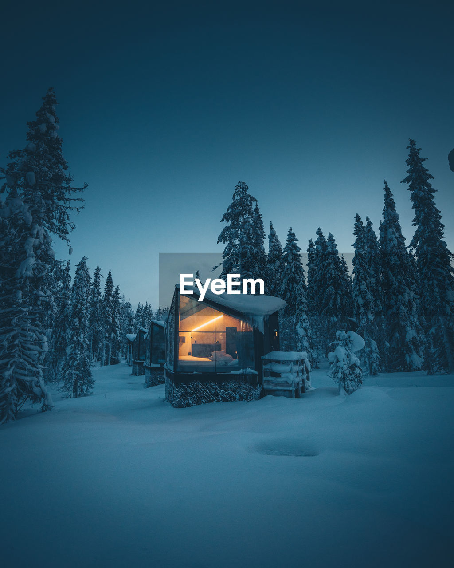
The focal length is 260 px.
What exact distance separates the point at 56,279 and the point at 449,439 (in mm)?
15923

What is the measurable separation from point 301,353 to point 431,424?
6.70 m

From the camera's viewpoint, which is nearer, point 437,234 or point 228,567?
point 228,567

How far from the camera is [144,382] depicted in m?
27.5

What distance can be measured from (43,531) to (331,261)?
94.9 feet

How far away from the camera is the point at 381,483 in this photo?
3.99 metres

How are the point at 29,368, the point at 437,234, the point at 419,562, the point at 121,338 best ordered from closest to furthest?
the point at 419,562 < the point at 29,368 < the point at 437,234 < the point at 121,338

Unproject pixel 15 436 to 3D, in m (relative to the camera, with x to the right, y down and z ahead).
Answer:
(-5.69, 4.10, 7.10)

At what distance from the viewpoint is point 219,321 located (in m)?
14.4

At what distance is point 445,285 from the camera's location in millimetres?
17438

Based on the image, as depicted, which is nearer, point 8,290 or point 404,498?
point 404,498

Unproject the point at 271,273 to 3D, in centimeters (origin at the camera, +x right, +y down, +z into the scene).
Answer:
(476, -111, 2812)

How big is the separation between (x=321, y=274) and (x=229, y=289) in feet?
42.1

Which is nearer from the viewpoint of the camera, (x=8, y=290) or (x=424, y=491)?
(x=424, y=491)

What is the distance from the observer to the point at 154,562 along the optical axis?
2.70 metres

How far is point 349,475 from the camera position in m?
4.30

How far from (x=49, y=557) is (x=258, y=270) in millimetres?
20051

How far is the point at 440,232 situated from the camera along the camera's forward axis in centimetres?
1820

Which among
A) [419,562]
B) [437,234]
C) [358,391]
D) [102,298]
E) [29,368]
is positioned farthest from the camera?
[102,298]

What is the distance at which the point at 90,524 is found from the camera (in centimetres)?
328

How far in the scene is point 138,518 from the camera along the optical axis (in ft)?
11.1

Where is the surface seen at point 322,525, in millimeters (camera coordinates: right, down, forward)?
(1142, 2900, 3166)

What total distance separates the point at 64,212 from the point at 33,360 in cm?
680
